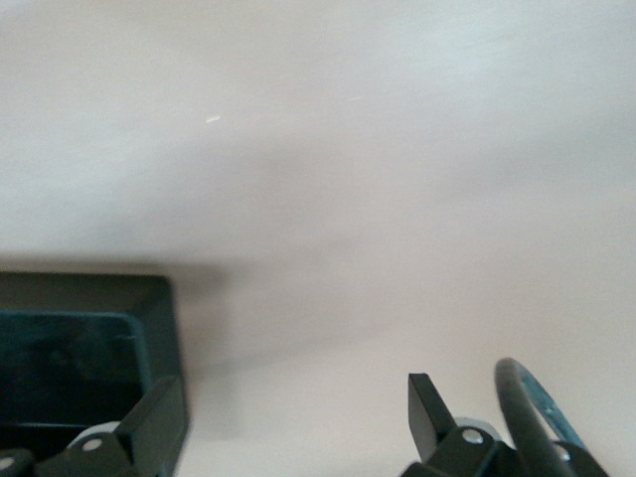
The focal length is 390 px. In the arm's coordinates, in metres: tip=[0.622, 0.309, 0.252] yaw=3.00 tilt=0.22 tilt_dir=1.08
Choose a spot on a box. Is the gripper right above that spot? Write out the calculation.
Box: pixel (80, 358)
Spot straight below the gripper: (325, 221)
Offset right in the image ≈ -0.277 m
Offset up in the image ≈ -0.153 m
Image right, in the arm's axes = (cos(yaw), sin(yaw)) = (cos(3.00), sin(3.00)) = (-0.990, 0.141)
Image up, in the arm's axes = (-sin(yaw), cos(yaw)) = (-0.141, -0.990)
Move = offset right · image right + offset up · image up = -0.277 · (-0.990, 0.141) + (-0.153) · (-0.141, -0.990) = (0.296, 0.112) m
New position = tip + move = (0.622, 0.309) + (0.296, 0.112) = (0.918, 0.421) m
Length of the move = √(0.296² + 0.112²) = 0.316 m
Lined up (within 0.02 m)? 0.316 ≥ 0.02, so no
